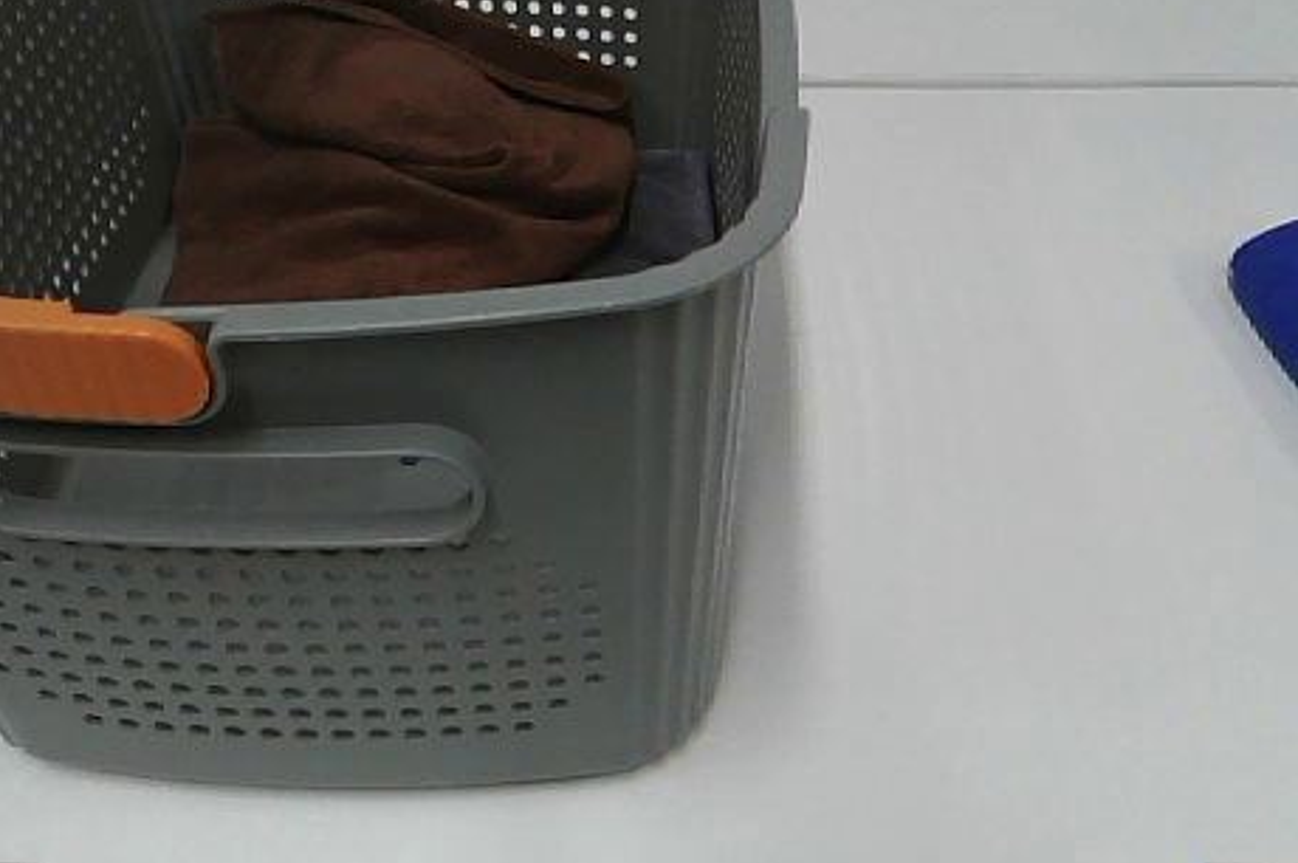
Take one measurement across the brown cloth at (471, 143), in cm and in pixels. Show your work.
Real size ≈ 21.3 cm
Edges: (184, 143), (633, 143)
Apparent size = 633 − 184 = 449 px
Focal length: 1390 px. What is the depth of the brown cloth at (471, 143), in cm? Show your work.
Distance from the camera = focal length × real size / apparent size = 1390 × 21.3 / 449 = 65.9 cm
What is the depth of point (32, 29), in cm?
54.2
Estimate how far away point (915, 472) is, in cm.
55.2
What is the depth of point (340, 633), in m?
0.395
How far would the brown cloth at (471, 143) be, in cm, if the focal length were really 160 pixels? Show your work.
Distance from the camera = focal length × real size / apparent size = 160 × 21.3 / 449 = 7.6 cm
